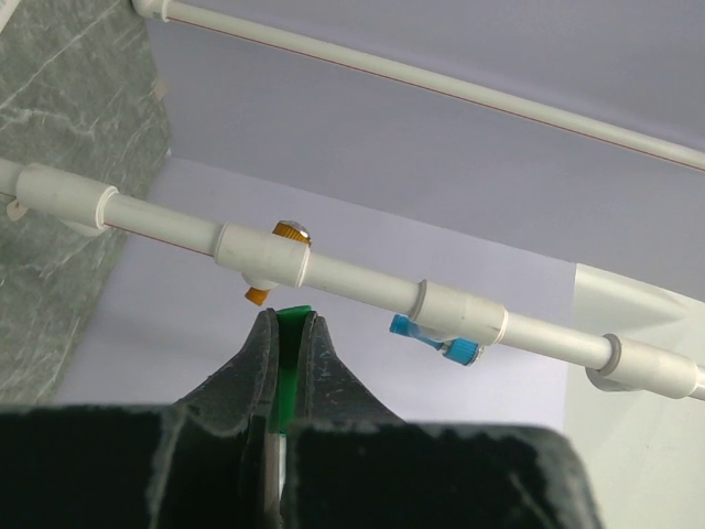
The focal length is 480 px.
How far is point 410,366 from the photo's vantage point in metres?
0.881

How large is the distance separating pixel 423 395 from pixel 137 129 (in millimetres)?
670

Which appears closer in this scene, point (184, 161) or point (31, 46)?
point (31, 46)

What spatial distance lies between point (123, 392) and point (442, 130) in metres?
0.673

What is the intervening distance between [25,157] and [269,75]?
1.221 feet

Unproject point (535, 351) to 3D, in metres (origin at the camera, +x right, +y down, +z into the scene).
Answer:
(0.135, 0.064, 0.360)

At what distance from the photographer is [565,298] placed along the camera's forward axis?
1.004m

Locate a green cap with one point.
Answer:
(289, 358)

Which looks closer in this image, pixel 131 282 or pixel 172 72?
pixel 172 72

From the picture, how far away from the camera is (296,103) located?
76.7 centimetres

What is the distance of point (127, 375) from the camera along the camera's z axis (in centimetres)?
77.7

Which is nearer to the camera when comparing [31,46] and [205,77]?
[31,46]

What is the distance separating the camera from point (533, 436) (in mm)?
37

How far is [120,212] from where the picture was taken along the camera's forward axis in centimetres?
32.7

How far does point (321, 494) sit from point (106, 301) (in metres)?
0.901

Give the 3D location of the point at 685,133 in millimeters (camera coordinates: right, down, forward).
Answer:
(456, -179, 682)

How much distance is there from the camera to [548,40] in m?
0.594

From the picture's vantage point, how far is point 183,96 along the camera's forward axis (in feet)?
2.649
